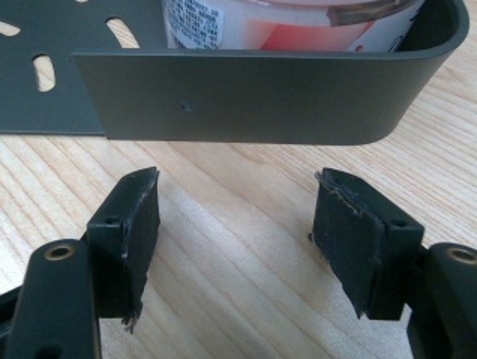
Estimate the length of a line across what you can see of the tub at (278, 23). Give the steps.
True span ≈ 7.7 cm
Edge pixels: (167, 26), (410, 26)
Span in pixels = 410 − 167 = 243 px
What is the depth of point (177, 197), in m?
0.12
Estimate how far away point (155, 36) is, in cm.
15.7
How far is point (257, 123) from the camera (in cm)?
11.7
